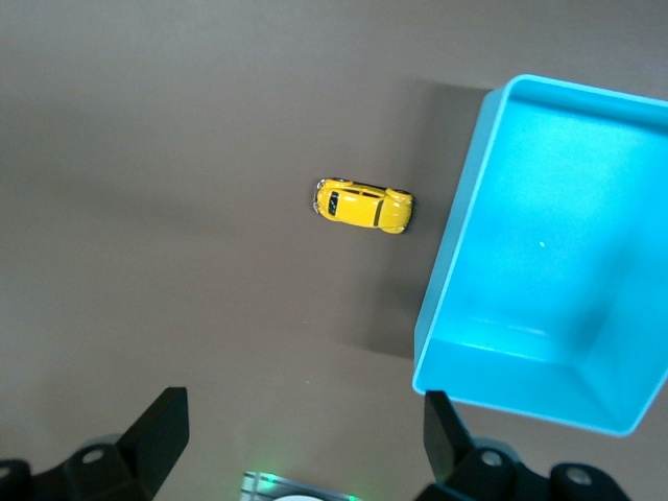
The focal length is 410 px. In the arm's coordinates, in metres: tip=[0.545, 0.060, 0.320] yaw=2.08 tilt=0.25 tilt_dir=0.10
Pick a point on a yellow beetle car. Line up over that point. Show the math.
Yellow beetle car: at (341, 200)
Going straight down, the gripper lands at: (350, 217)
Gap right in the image ≈ -0.008 m
Gap up in the image ≈ 0.018 m
Image right, in the arm's axes = (cos(yaw), sin(yaw)) = (cos(2.08), sin(2.08)) = (-0.487, 0.873)
Image up, in the arm's axes = (-sin(yaw), cos(yaw)) = (-0.873, -0.487)
Move = gap right × image right + gap up × image up = -0.008 × (-0.487, 0.873) + 0.018 × (-0.873, -0.487) = (-0.012, -0.016) m
New position = tip + move = (0.545, 0.060) + (-0.012, -0.016) = (0.533, 0.044) m
Distance to move = √((-0.012)² + (-0.016)²) = 0.02000 m
Lined up before moving (within 0.02 m)? 0.02000 ≥ 0.02, so no
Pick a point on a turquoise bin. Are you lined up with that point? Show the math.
Turquoise bin: at (544, 318)
Going straight down, the gripper lands at: (350, 217)
Gap right in the image ≈ 0.238 m
Gap up in the image ≈ -0.134 m
Image right, in the arm's axes = (cos(yaw), sin(yaw)) = (cos(2.08), sin(2.08)) = (-0.487, 0.873)
Image up, in the arm's axes = (-sin(yaw), cos(yaw)) = (-0.873, -0.487)
Move = gap right × image right + gap up × image up = 0.238 × (-0.487, 0.873) + (-0.134) × (-0.873, -0.487) = (0.001, 0.273) m
New position = tip + move = (0.545, 0.060) + (0.001, 0.273) = (0.546, 0.333) m
Distance to move = √(0.001² + 0.273²) = 0.273 m
Lined up (within 0.02 m)? 0.273 ≥ 0.02, so no
